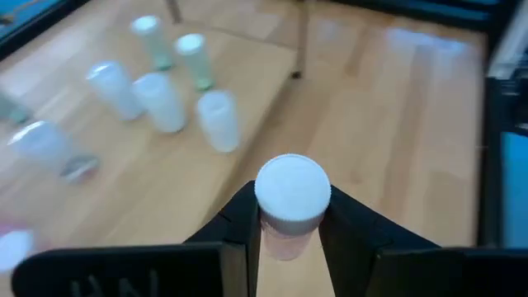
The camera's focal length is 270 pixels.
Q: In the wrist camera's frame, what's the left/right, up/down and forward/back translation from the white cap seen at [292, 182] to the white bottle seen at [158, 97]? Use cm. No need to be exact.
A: 12 cm left, then 6 cm up, then 17 cm forward
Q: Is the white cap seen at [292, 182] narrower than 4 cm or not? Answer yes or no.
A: yes
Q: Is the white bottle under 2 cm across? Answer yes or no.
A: no
